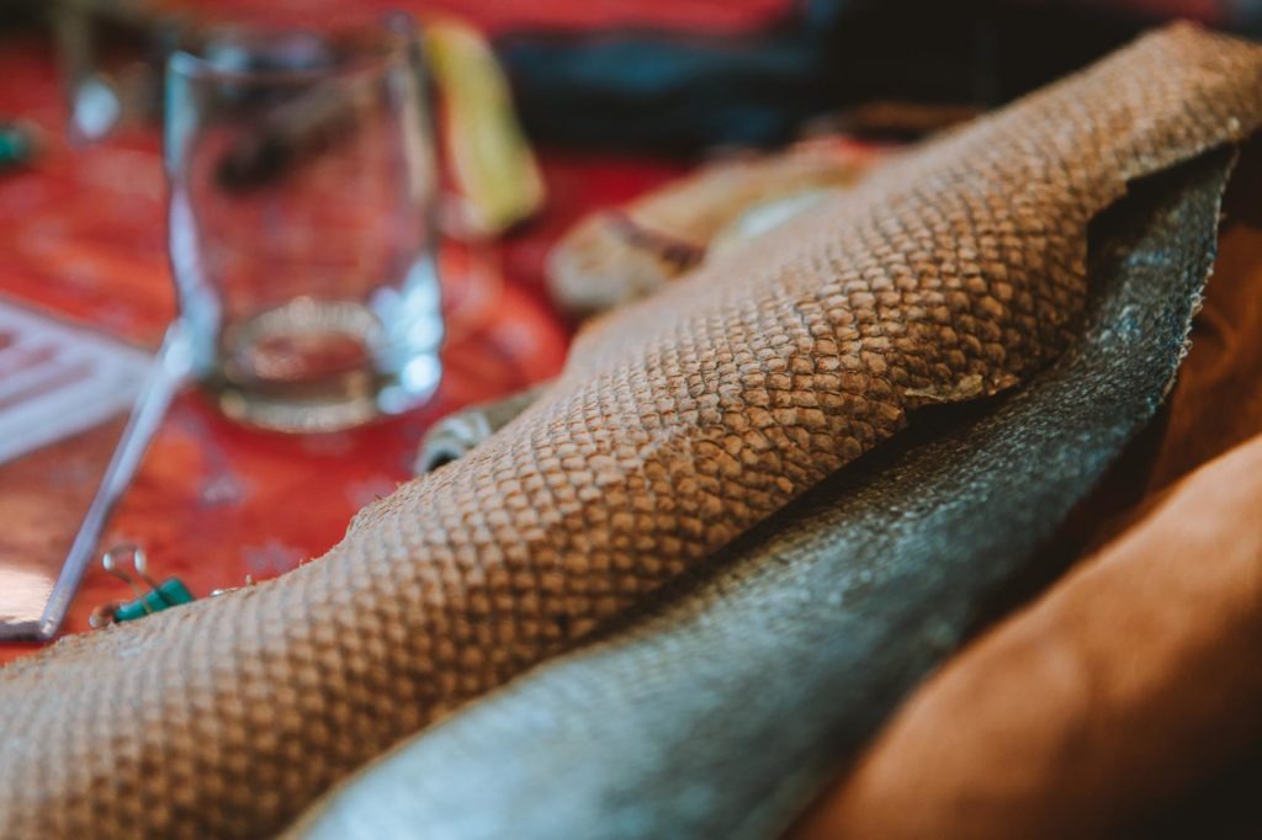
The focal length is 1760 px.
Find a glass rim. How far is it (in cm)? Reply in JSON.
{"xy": [354, 67], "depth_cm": 43.5}
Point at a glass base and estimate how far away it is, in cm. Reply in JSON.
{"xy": [317, 370], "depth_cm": 46.1}
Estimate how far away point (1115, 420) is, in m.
0.315
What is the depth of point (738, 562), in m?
0.308
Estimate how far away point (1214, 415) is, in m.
0.342
